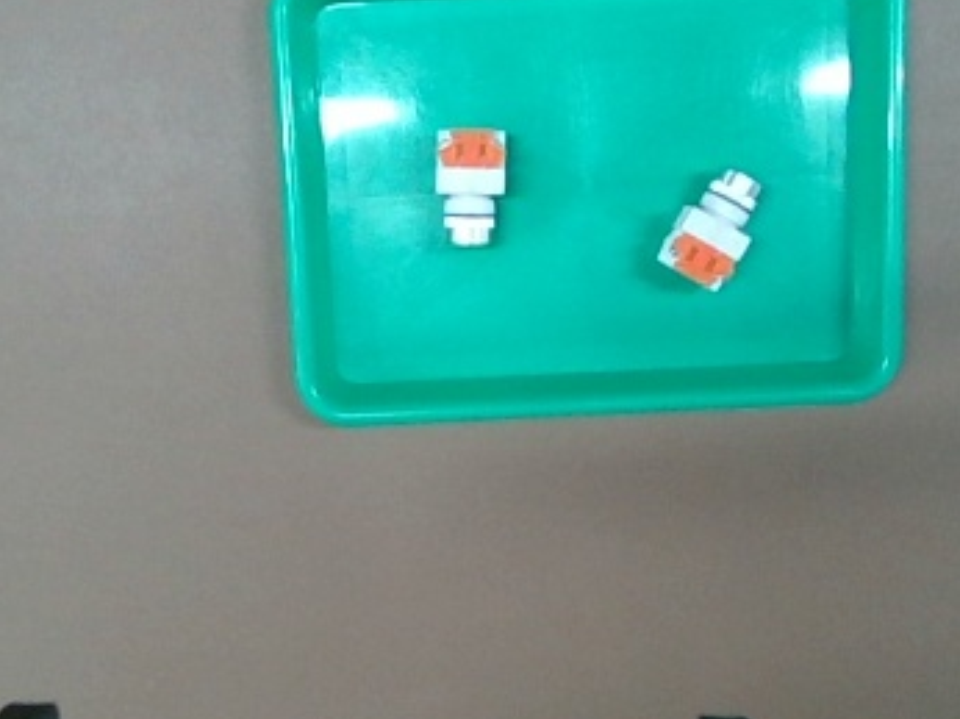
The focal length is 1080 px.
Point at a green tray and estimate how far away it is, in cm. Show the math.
Position in the image: (639, 68)
Endpoints: (284, 193), (902, 163)
Apparent span = √((902 - 284)² + (193 - 163)²) = 619 px
Actual span ≈ 33.5 cm
Distance from the camera = focal length · actual span / apparent span = 1080 · 33.5 / 619 = 58.4 cm
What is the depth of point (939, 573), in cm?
64.1
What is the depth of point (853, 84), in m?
0.595
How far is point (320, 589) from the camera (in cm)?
64.6
